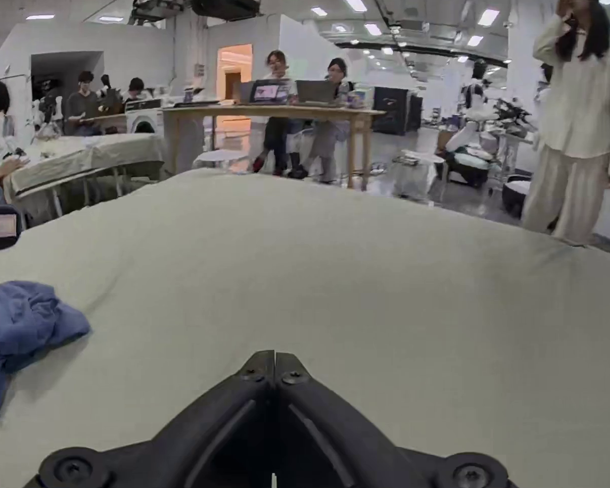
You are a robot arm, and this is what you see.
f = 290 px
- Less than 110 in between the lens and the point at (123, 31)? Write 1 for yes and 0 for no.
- 0
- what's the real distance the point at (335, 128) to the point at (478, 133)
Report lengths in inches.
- 82.9 in
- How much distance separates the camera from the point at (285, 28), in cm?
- 554.9 cm
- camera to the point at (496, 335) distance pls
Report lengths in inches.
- 15.4 in
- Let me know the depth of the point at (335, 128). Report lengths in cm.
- 226.4 cm
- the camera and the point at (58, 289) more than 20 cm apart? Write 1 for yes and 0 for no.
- 1
